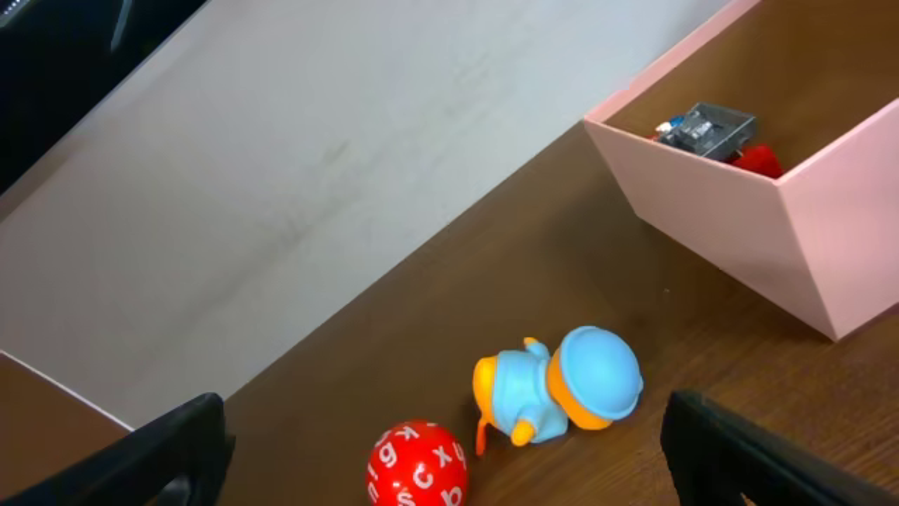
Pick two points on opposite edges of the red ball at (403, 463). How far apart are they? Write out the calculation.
True size ≈ 6.0 cm
Endpoints: (368, 463), (467, 463)
Size in the image = 467 − 368 = 99 px
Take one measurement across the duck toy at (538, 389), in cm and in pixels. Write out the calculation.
True size ≈ 10.1 cm
Endpoints: (477, 402), (638, 368)
Size in the image = √((638 − 477)² + (402 − 368)²) = 165 px
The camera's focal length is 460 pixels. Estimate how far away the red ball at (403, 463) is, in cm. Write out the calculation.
Depth = focal length × true size ÷ size in the image = 460 × 6.0 ÷ 99 = 27.9 cm
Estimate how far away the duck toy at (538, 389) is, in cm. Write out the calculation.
Depth = focal length × true size ÷ size in the image = 460 × 10.1 ÷ 165 = 28.2 cm
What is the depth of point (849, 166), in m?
0.181
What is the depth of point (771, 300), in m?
0.258
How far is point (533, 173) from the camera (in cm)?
58.6
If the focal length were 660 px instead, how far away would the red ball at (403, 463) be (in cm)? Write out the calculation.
Depth = focal length × true size ÷ size in the image = 660 × 6.0 ÷ 99 = 40.0 cm
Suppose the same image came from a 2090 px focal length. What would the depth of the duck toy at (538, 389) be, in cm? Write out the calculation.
Depth = focal length × true size ÷ size in the image = 2090 × 10.1 ÷ 165 = 127.9 cm
